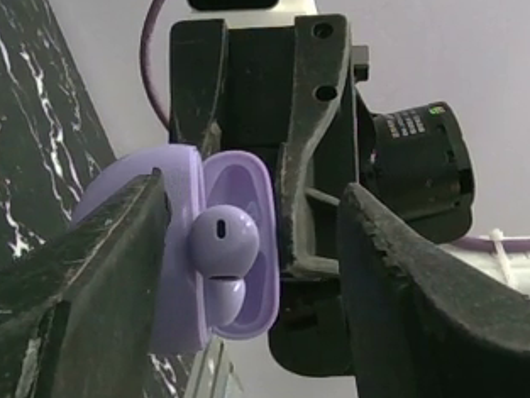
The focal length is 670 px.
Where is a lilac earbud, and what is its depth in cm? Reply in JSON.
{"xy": [222, 243], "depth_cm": 14.5}
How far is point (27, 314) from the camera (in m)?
0.07
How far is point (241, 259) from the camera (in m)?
0.15
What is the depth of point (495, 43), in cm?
67.0
